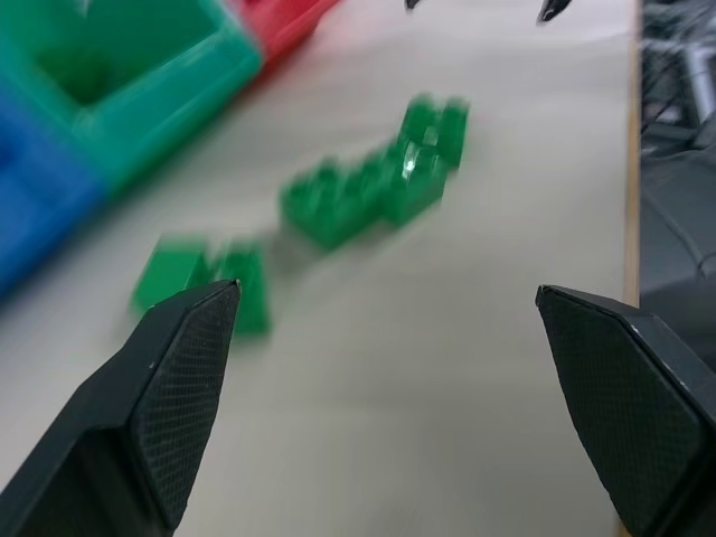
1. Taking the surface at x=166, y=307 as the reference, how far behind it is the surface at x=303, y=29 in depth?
21.6 cm
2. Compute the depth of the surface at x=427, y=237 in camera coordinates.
19.2 cm
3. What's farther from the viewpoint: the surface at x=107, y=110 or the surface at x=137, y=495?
the surface at x=107, y=110
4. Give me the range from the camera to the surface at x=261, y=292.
16.4 cm
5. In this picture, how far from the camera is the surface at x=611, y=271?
17.2 cm
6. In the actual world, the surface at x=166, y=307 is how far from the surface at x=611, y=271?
16.4 cm
